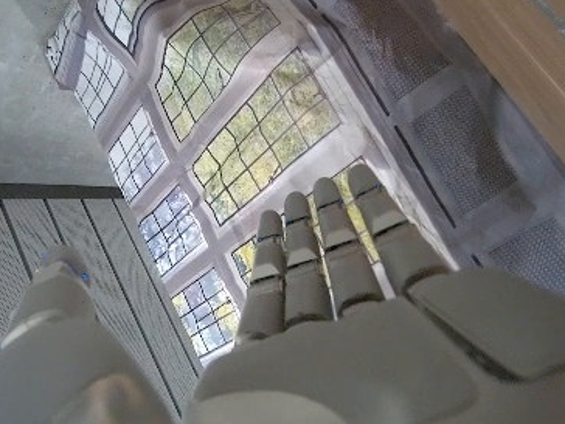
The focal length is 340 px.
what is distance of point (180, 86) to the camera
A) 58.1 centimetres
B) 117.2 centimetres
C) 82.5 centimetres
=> C
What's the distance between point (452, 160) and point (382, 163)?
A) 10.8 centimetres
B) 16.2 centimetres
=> A
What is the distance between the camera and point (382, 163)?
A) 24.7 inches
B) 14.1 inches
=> A
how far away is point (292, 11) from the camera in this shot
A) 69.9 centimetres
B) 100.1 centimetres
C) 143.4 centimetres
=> A
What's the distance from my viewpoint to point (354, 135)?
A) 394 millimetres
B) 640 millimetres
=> B
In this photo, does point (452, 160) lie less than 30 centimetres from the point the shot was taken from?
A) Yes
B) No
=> B
